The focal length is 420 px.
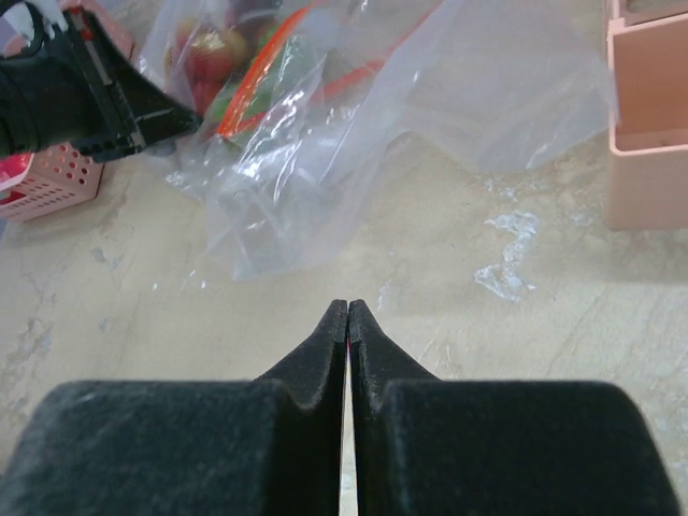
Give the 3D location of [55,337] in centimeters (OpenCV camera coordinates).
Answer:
(-35.2, 8.7, 49.6)

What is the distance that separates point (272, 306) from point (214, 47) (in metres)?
0.241

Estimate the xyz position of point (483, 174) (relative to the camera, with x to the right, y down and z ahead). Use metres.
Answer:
(0.092, -0.062, 0.294)

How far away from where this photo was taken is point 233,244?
0.395 meters

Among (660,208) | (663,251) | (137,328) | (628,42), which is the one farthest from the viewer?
(137,328)

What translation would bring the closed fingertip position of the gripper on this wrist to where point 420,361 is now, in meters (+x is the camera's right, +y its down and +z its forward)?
(0.047, 0.049, 0.128)

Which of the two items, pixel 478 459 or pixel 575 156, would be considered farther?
pixel 575 156

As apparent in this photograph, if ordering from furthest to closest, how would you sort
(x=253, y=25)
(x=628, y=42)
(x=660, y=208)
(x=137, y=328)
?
1. (x=137, y=328)
2. (x=253, y=25)
3. (x=660, y=208)
4. (x=628, y=42)

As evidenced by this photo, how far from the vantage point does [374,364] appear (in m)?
0.089

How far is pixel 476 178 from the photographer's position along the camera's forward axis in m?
0.295

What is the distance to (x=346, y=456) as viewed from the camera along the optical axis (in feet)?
0.922

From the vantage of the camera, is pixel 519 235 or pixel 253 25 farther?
pixel 253 25

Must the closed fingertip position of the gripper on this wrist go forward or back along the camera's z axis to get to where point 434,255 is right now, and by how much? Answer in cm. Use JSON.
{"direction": "forward", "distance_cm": 14.5}

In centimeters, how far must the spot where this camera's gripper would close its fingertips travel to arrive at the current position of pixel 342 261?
18.1

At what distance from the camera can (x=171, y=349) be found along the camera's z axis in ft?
1.294

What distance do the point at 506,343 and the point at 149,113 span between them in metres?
0.325

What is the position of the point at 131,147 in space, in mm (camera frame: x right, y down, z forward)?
(-166, -87, 316)

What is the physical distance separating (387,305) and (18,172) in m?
0.506

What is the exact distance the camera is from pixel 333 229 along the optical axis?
343mm

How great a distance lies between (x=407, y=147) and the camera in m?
0.332

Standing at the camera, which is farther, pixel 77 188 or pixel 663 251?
pixel 77 188

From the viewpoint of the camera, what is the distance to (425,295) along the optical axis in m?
0.289

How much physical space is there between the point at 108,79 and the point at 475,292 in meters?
0.298

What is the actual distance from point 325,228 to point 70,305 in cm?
35.9

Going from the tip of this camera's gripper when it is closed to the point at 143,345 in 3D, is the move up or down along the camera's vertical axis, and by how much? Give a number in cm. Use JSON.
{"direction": "down", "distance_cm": 6.5}

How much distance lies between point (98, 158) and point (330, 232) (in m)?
0.196

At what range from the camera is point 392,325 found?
11.59 inches
